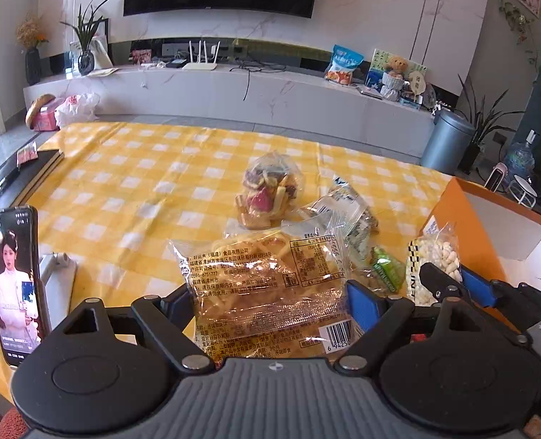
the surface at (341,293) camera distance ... 134 mm
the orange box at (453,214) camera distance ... 284 mm
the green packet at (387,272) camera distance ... 272 mm
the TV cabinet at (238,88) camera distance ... 1377 mm
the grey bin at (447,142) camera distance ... 1265 mm
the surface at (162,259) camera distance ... 287 mm
